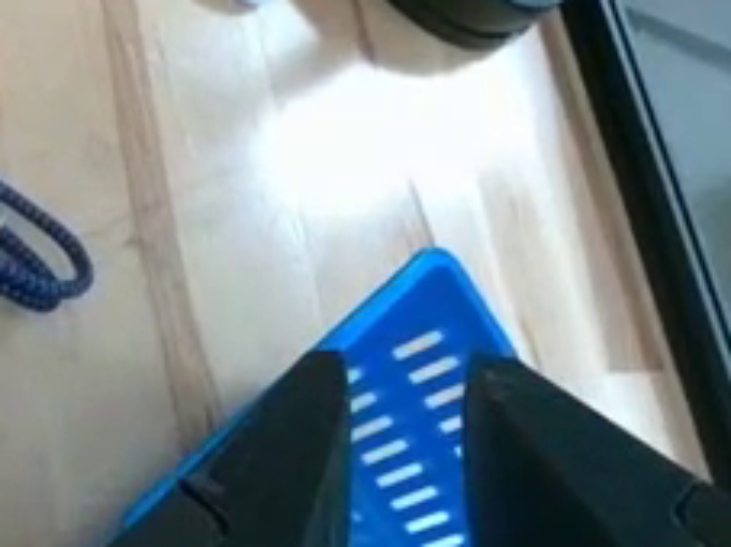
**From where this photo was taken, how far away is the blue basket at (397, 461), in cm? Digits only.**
25.7

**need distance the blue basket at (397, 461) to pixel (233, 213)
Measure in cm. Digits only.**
7.7

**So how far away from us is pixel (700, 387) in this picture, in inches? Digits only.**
16.1

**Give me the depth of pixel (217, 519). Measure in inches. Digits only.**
2.8

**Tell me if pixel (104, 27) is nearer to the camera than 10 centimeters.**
No.

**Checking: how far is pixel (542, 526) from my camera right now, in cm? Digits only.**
7.8

